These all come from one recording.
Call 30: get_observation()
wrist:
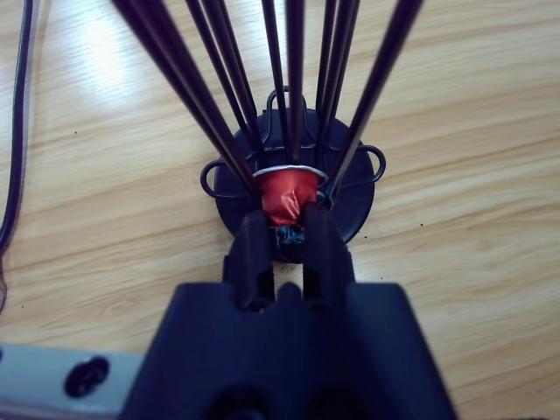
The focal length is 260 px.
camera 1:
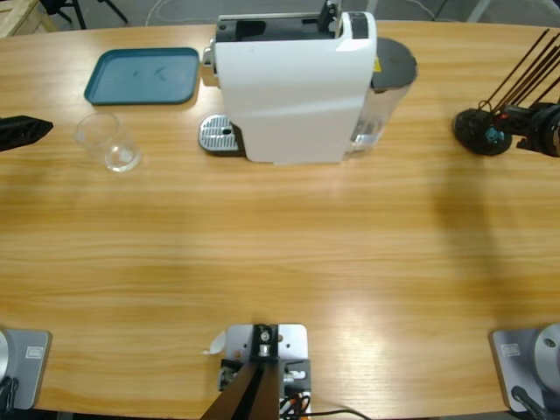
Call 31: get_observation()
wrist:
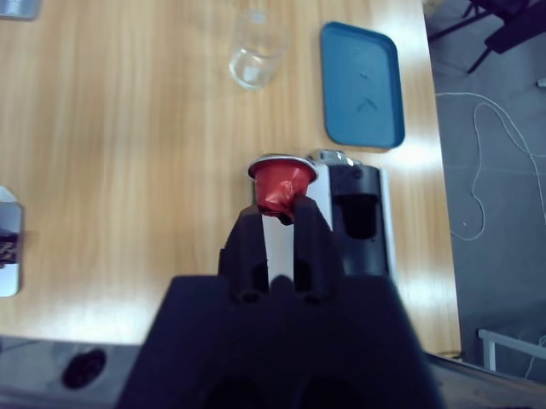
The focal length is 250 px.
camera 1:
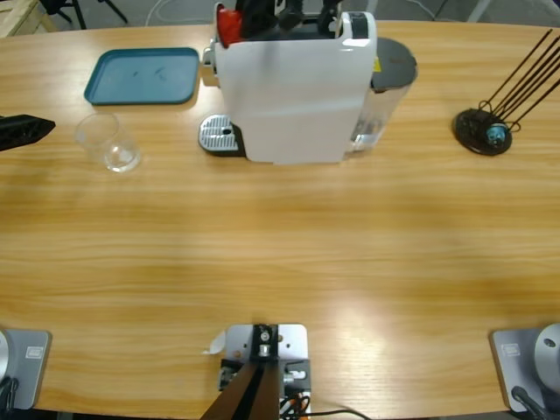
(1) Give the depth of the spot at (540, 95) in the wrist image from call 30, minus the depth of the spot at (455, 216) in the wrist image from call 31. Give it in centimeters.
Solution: -132.8 centimetres
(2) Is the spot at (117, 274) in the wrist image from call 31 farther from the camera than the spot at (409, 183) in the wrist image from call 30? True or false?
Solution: true
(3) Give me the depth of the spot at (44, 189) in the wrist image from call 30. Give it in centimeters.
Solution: 19.0 centimetres
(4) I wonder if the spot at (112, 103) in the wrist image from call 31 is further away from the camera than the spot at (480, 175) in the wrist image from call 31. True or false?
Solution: false
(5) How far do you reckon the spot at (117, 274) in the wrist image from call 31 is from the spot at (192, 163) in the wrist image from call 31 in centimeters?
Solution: 18.0 centimetres
